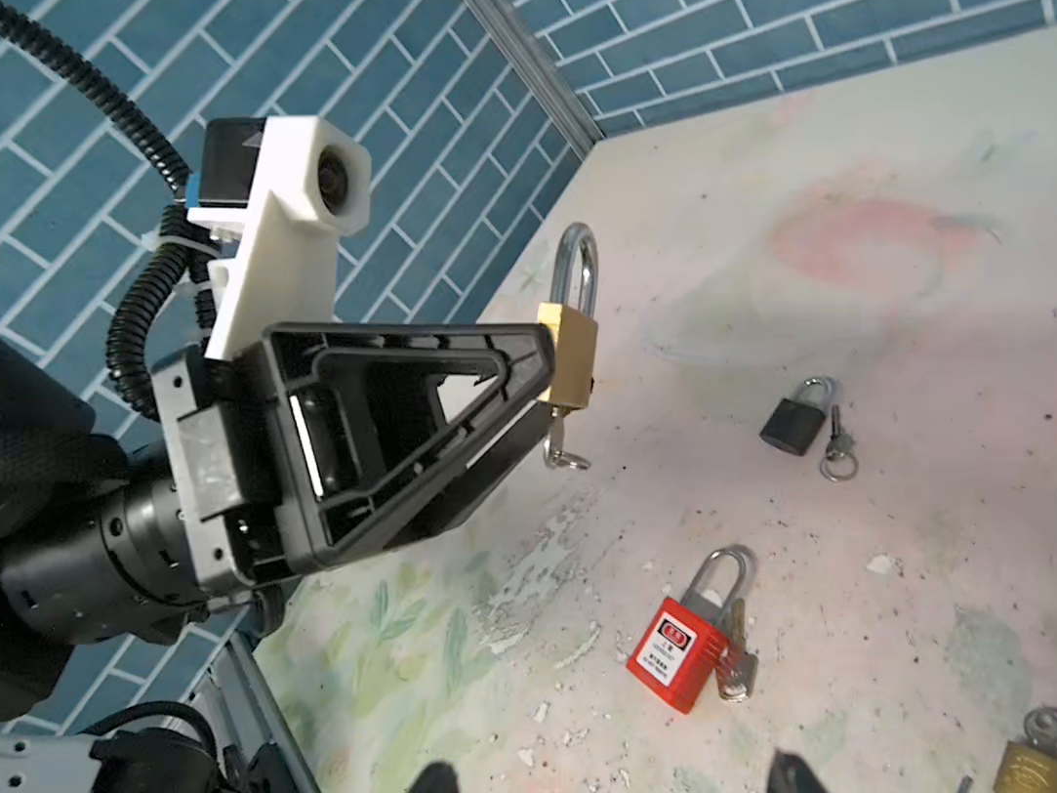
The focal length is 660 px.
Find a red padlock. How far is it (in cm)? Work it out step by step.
Location: (673, 661)
Edge pixels: (655, 692), (742, 545)
Apparent size = √((742 − 655)² + (692 − 545)²) = 171 px
True size ≈ 9.2 cm
Depth = focal length × true size ÷ apparent size = 660 × 9.2 ÷ 171 = 35.5 cm
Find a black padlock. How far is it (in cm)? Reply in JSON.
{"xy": [796, 421], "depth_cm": 40.7}
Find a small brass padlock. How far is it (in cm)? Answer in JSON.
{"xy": [1037, 771], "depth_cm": 24.9}
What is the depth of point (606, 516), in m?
0.480
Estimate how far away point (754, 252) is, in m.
0.541
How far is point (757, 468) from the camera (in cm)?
42.0
